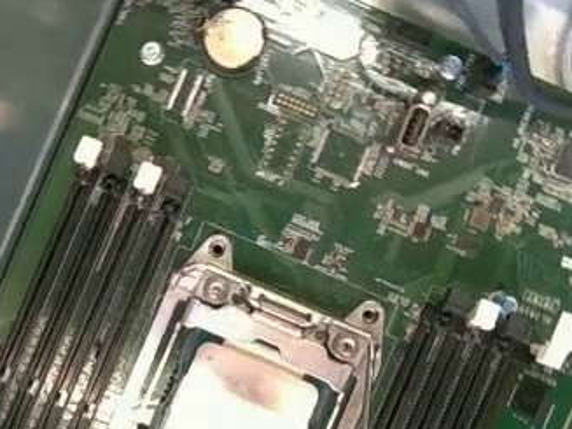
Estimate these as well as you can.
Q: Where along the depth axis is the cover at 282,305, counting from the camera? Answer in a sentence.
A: Its depth is about 0.228 m.
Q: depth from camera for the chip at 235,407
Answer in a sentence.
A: The chip at 235,407 sits about 0.223 m away.
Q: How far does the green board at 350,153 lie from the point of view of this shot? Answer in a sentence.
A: The green board at 350,153 sits about 0.238 m away.
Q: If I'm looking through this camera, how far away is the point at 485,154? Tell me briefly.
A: Maybe 0.244 m.
